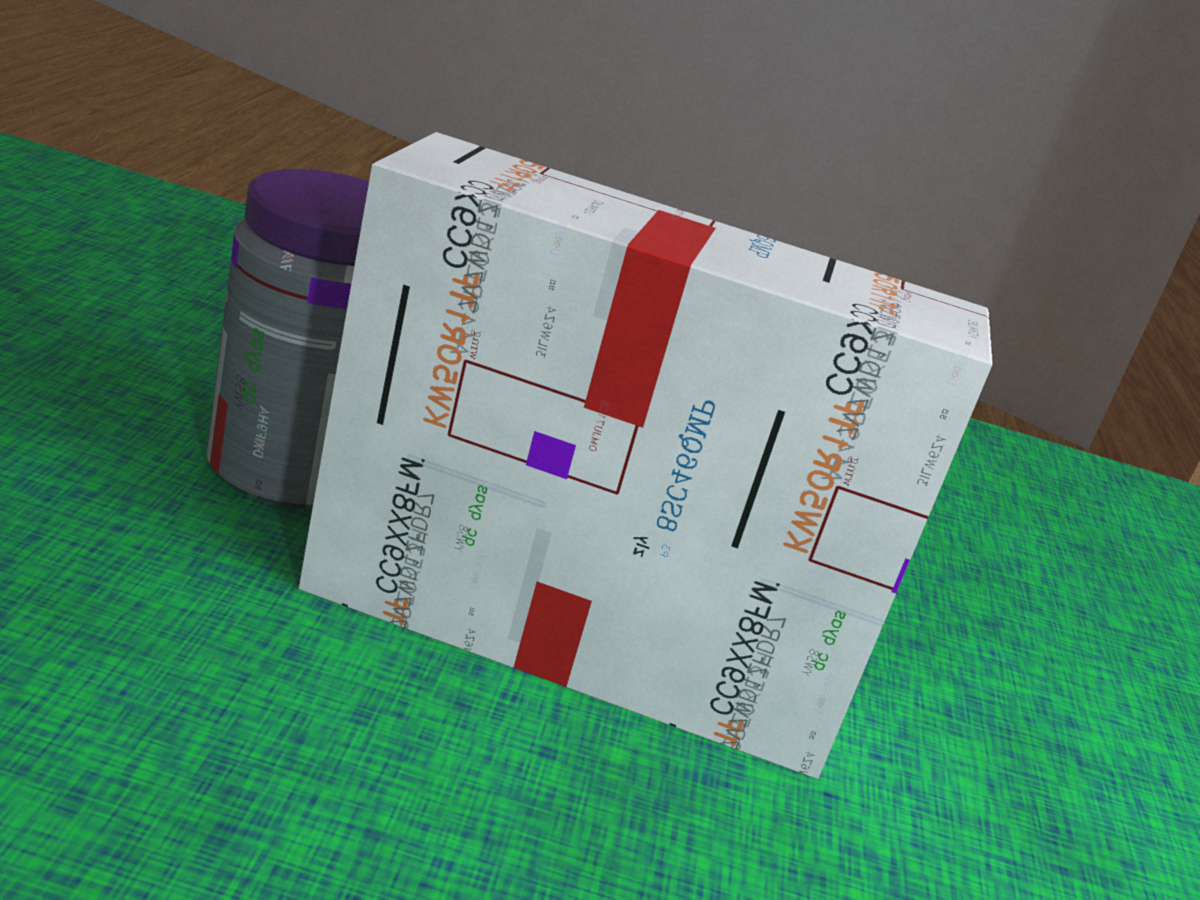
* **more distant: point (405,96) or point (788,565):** point (405,96)
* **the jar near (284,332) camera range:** 0.494 m
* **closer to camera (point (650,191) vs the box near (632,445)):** the box near (632,445)
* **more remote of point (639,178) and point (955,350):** point (639,178)
